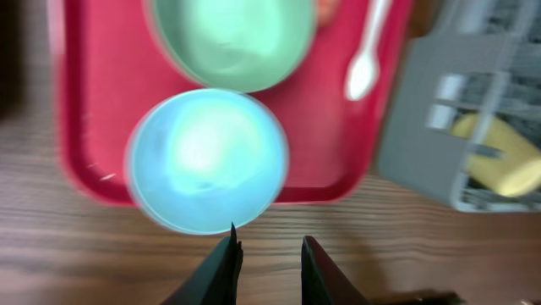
Input: Say someone nudges the red tray seen at (93,127) straight toward the middle of the picture. Would it slide right or left?
Output: right
Input: Counting pixel columns from the left edge, does the red tray seen at (93,127) come before the middle column?
Output: yes
